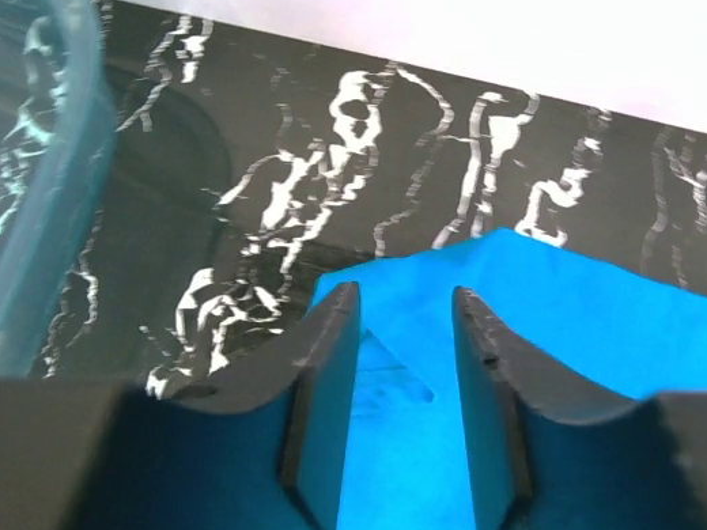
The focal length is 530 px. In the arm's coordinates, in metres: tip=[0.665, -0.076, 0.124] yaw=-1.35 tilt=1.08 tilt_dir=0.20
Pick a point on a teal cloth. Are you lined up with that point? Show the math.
Teal cloth: at (645, 337)
Going straight down, the gripper lands at: (399, 321)
Error right in the image ≈ 0.118 m
Error up in the image ≈ -0.006 m
Image right, in the arm's axes = (cos(yaw), sin(yaw)) = (cos(-1.35), sin(-1.35)) = (0.219, -0.976)
Image up, in the arm's axes = (-sin(yaw), cos(yaw)) = (0.976, 0.219)
Move = error right · image right + error up · image up = 0.118 · (0.219, -0.976) + (-0.006) · (0.976, 0.219) = (0.020, -0.116) m
New position = tip + move = (0.665, -0.076) + (0.020, -0.116) = (0.685, -0.192) m
Length of the move = √(0.020² + (-0.116)²) = 0.118 m
Lined up (within 0.02 m)? 0.118 ≥ 0.02, so no
